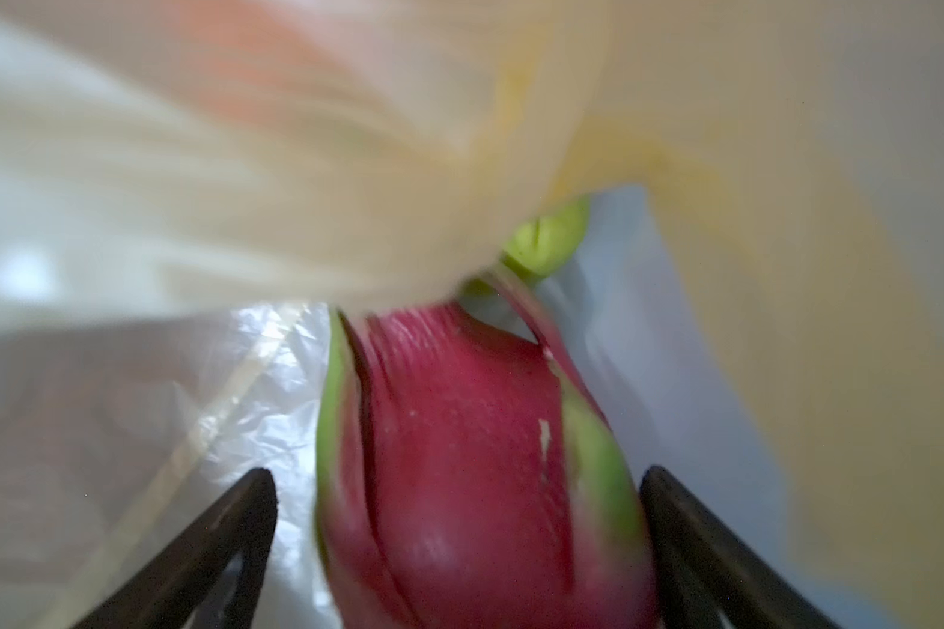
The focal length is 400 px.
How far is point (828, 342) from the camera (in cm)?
18.8
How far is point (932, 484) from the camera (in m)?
0.183
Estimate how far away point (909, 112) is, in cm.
21.6
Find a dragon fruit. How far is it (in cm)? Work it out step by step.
Pixel: (455, 438)
Edge pixels: (316, 451), (620, 451)
Span in pixels = 620 - 316 = 304 px
Real span ≈ 6.6 cm
Distance = focal length × real span / span in pixels = 400 × 6.6 / 304 = 8.7 cm
